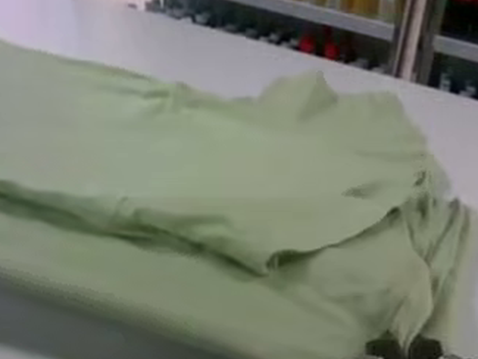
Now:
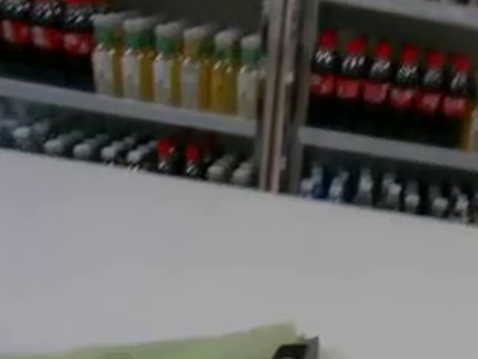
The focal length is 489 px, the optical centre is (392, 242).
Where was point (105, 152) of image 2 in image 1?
hidden
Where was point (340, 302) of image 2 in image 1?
[477, 180]
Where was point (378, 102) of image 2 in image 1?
out of view
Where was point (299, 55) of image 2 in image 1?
out of view
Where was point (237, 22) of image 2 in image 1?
out of view
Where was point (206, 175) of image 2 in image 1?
hidden
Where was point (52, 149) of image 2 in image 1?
hidden
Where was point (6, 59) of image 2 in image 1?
out of view
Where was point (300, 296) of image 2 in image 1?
[442, 170]
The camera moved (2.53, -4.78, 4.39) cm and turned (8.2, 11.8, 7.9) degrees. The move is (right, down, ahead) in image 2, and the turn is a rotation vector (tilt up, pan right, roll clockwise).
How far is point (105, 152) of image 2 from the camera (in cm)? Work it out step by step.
Match in image 1: hidden, so can't triangulate
Depth by eye ≈ 131.1 cm
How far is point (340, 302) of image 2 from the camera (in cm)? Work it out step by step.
Match in image 1: (477, 180)
Lens distortion: small
Without the rotation = (477, 180) rotated by (-8.2, -11.8, -7.9) degrees = (371, 247)
Shift in y = 247 − 302 = -55 px
Pixels from centre = 247 − 242 = 5 px
Depth = (focal length × move down − pixels from centre × move ahead) / shift = (489 × (-4.78) − 5 × 4.39) / (-55) = (-2337.42 − 21.95) / (-55) = -2359.37 / (-55) = 42.9 cm
